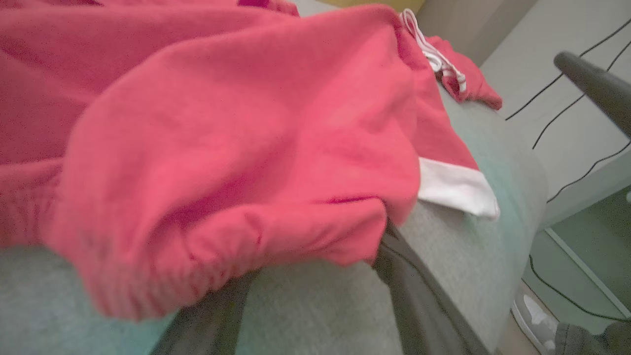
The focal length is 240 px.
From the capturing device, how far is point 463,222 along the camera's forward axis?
18.9cm

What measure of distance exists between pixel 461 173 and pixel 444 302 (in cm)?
10.9

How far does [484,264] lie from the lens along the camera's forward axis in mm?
180

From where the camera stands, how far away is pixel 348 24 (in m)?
0.112

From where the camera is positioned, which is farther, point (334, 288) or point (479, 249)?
point (479, 249)

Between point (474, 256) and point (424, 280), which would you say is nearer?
point (424, 280)

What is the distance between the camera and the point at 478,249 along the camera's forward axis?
0.605 ft

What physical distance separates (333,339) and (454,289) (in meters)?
0.097

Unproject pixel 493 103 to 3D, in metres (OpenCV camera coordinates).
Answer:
(0.277, -0.136, 0.368)

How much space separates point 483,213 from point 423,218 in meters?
0.035

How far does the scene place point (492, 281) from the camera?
17.6cm

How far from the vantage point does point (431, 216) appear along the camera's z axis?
6.70 inches

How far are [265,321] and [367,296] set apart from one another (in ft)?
0.170

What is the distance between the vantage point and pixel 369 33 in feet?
0.395

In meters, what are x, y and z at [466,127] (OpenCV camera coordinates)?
(0.175, -0.072, 0.278)

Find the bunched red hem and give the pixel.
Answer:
[237, 246]

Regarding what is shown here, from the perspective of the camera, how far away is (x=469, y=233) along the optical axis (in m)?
0.187

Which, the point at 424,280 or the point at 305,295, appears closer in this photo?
the point at 424,280
